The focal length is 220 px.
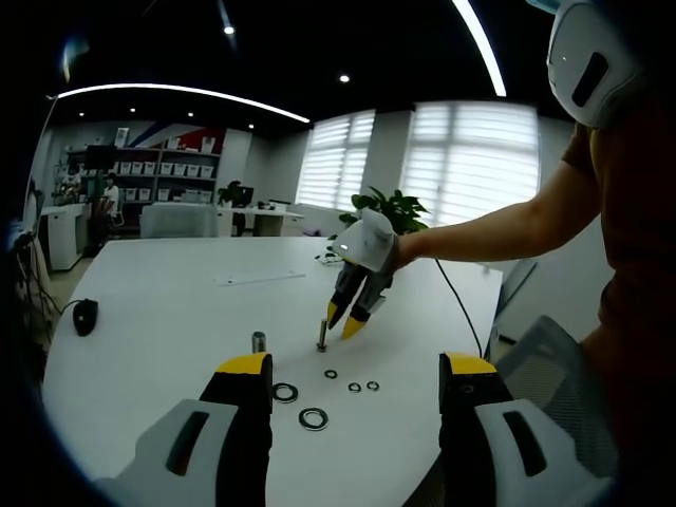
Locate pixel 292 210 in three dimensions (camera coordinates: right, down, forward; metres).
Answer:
(-1.148, -0.984, 4.390)

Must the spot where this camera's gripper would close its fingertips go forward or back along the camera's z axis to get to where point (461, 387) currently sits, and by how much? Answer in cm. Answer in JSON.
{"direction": "back", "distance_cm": 4.3}

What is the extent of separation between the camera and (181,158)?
338.3cm

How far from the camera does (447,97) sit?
2186 millimetres

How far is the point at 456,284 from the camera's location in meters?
0.954

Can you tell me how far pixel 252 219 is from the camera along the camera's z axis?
348.7 cm

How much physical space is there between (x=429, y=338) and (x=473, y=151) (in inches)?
100.64

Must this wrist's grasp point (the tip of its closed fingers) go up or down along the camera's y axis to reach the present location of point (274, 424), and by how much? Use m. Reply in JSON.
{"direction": "down", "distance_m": 0.129}

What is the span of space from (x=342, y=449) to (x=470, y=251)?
0.309 meters

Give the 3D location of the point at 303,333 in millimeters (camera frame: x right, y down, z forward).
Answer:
(-84, 140, 398)

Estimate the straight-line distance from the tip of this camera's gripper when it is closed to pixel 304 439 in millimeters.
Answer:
161

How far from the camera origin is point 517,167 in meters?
1.774

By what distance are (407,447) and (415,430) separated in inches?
1.23

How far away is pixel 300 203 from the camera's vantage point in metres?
4.334

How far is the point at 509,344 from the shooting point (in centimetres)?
174.9

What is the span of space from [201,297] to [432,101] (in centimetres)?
331.9

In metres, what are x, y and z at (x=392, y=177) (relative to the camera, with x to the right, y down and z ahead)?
(0.597, -1.096, 2.848)

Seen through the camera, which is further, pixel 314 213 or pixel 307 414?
pixel 314 213

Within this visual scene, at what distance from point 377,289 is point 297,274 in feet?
1.481

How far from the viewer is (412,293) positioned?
741mm

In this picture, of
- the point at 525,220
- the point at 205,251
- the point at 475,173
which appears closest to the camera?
the point at 525,220

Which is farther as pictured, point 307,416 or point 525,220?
point 525,220

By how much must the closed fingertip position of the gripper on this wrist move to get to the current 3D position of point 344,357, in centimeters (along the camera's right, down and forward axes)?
(-0.9, 10.7, 23.3)

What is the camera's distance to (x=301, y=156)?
4324mm

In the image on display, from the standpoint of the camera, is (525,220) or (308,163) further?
(308,163)

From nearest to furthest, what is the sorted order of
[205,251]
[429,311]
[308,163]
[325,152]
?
[429,311] < [205,251] < [325,152] < [308,163]

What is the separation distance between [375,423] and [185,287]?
0.509 m
